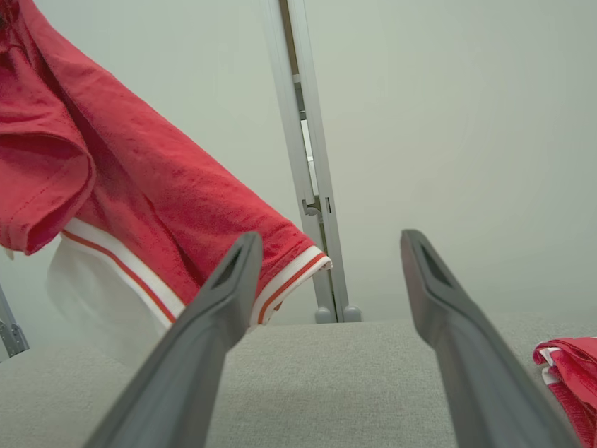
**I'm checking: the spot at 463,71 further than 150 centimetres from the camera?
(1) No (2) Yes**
1

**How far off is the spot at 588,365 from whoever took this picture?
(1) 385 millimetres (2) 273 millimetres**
2

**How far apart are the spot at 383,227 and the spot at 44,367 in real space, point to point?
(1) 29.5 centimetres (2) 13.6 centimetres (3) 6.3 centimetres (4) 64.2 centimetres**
4

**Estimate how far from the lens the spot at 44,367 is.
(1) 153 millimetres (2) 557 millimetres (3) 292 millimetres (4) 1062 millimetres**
2

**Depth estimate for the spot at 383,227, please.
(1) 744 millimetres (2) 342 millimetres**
1

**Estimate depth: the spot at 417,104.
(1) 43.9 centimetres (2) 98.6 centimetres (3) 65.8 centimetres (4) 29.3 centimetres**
3

